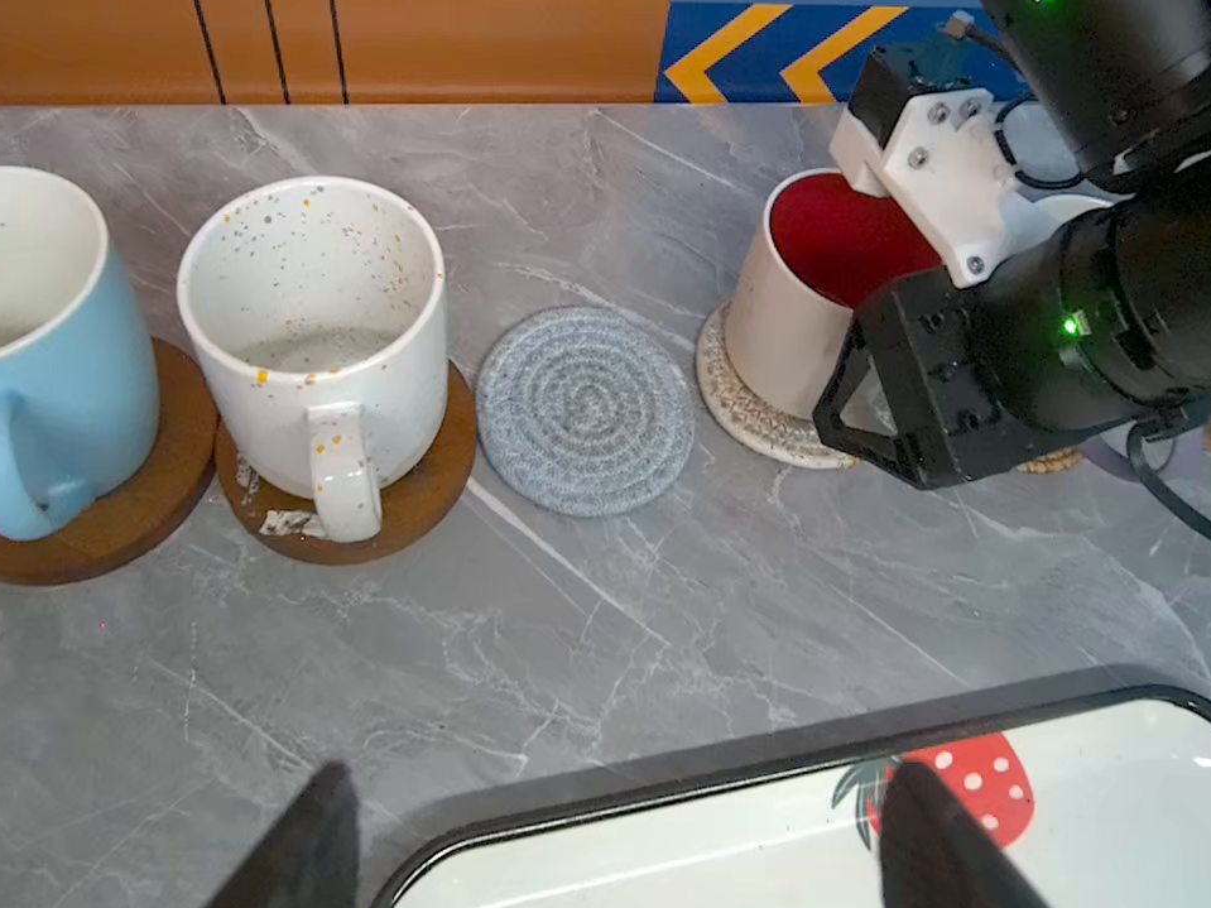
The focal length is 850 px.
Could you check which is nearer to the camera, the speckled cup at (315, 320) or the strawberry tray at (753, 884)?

Closer: the strawberry tray

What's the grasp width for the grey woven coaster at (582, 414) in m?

Around 0.103 meters across.

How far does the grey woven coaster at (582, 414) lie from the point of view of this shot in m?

0.398 meters, roughly.

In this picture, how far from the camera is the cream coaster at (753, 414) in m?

The cream coaster at (753, 414) sits about 0.411 meters away.

